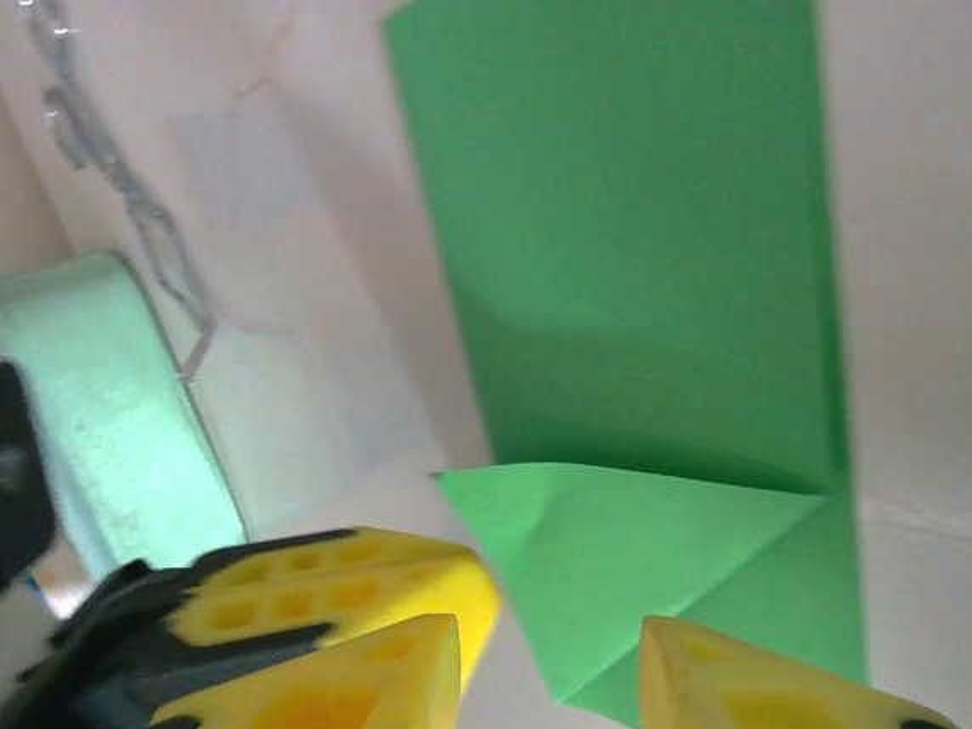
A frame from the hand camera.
Question: Could you tell me how far to the left or right the green paper at x=595, y=548 is from the fingers?
Answer: right by 1.1 cm

Question: By how much should the gripper move forward to bring its tips level with the green paper at x=595, y=548?
[A] 8.6 cm [B] 5.8 cm [C] 12.8 cm
Answer: [B]

